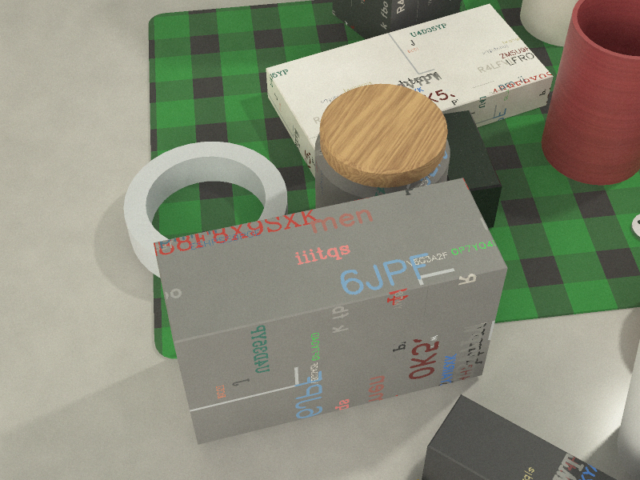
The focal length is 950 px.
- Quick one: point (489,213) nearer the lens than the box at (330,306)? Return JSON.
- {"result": false}
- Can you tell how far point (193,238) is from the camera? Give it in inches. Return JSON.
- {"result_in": 18.9}
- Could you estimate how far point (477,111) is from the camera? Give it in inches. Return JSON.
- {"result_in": 26.0}
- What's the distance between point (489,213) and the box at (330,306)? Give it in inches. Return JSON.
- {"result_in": 7.4}
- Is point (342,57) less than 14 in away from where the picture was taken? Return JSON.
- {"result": false}
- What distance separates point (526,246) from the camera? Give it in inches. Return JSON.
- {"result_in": 23.9}
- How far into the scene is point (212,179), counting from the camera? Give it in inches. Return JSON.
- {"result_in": 25.3}
